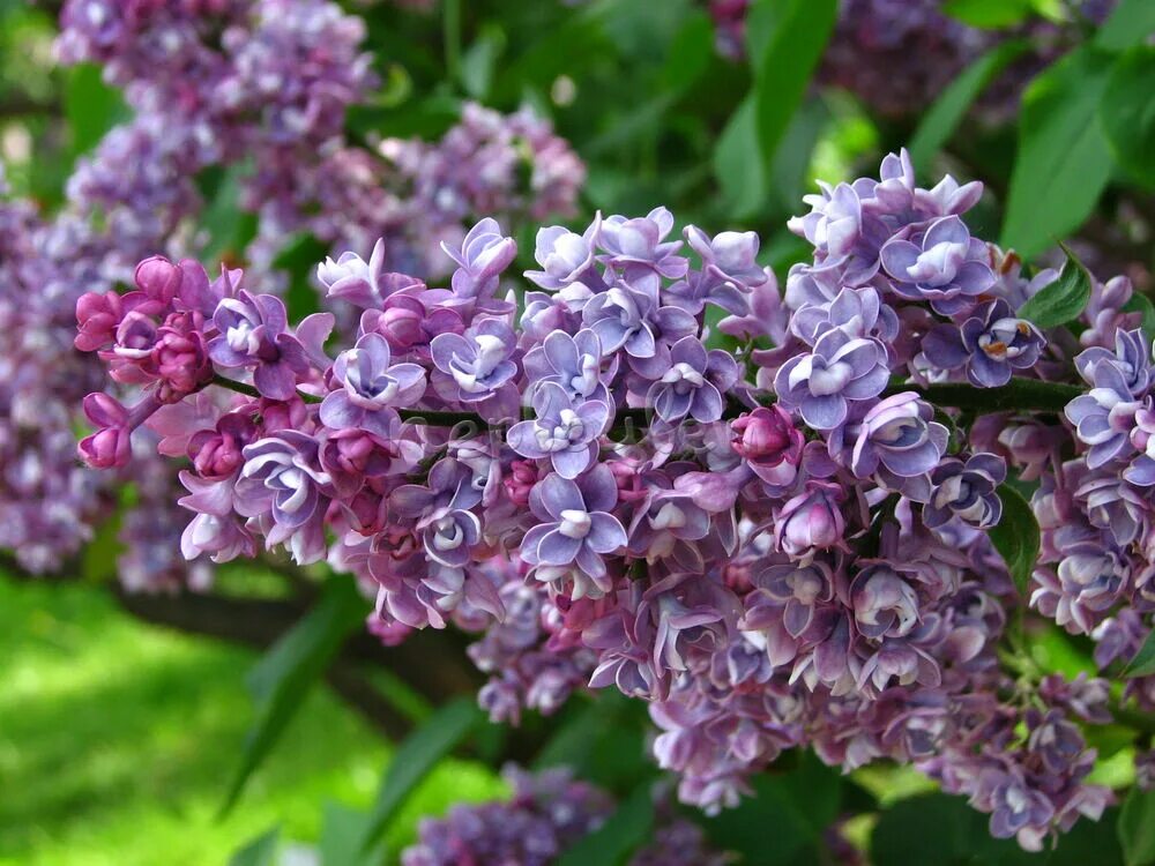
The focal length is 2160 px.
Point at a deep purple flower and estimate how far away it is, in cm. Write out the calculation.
Pixel: (287, 492)
Opposite edges: (270, 437), (306, 562)
Span in the image = sqrt((306 - 270)^2 + (562 - 437)^2) = 130 px
Physical span ≈ 2.1 cm
Distance = focal length * physical span / span in the image = 2160 * 2.1 / 130 = 34.9 cm
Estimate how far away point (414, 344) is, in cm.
35.4
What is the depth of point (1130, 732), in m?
0.45
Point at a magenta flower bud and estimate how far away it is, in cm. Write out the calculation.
Pixel: (181, 357)
Opposite edges: (178, 400), (184, 313)
Span in the image = sqrt((184 - 178)^2 + (400 - 313)^2) = 87 px
Physical span ≈ 1.4 cm
Distance = focal length * physical span / span in the image = 2160 * 1.4 / 87 = 34.8 cm
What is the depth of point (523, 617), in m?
0.48
